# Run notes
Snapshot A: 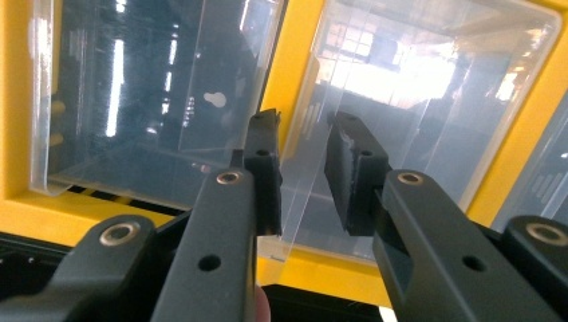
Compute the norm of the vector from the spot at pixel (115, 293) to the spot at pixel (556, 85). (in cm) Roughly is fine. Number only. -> 14
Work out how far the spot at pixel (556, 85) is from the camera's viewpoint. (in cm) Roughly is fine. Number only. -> 10
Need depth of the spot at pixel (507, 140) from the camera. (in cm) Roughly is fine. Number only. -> 10
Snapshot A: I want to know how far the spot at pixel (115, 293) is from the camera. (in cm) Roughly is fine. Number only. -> 5
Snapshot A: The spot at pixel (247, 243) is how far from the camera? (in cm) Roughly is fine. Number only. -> 6
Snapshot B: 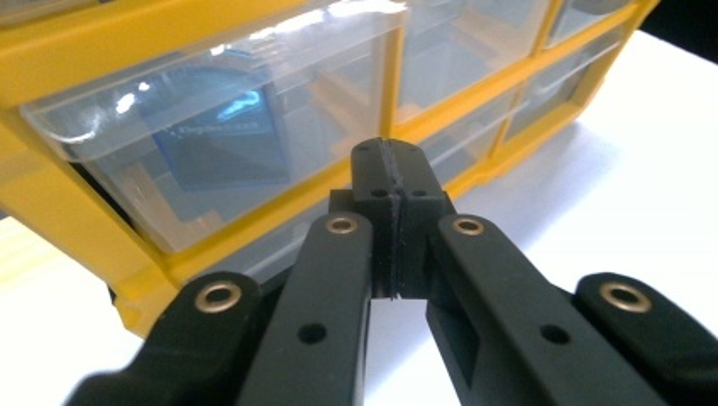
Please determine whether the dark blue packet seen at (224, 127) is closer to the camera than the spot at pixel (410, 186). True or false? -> false
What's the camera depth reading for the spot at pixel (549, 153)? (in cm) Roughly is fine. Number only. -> 35
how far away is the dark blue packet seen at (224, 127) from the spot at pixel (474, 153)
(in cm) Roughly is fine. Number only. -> 21
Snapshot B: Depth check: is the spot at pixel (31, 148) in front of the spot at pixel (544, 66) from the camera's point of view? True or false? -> true
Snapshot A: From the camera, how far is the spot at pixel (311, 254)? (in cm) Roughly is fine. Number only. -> 11
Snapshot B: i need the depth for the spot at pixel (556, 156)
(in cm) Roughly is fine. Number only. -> 35
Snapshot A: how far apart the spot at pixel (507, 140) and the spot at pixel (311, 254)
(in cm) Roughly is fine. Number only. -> 8
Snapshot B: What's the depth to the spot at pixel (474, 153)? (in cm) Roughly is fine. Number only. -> 29
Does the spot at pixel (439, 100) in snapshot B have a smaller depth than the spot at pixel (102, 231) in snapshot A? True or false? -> false
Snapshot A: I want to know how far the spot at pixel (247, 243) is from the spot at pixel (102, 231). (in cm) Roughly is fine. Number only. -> 3
